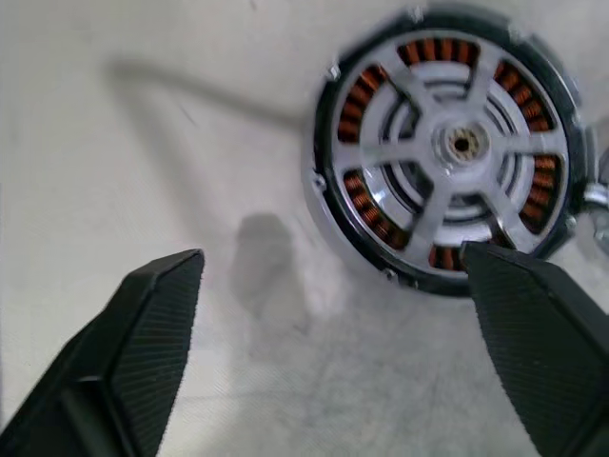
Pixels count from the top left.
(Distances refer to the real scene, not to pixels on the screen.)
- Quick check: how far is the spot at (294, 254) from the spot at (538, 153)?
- 9.0 centimetres
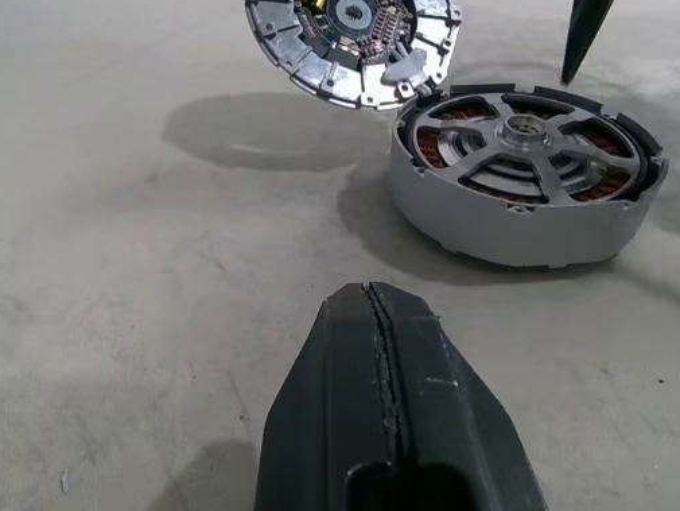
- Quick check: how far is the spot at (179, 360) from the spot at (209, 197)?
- 7.3 centimetres
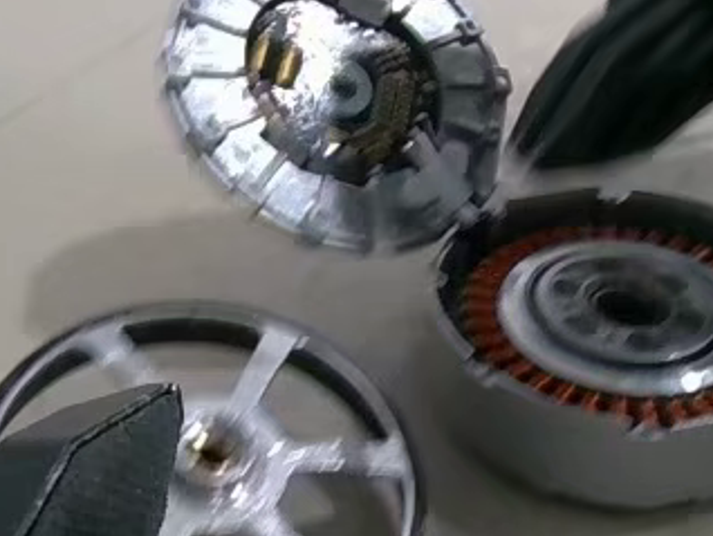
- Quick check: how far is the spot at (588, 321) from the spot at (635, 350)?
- 1.1 centimetres
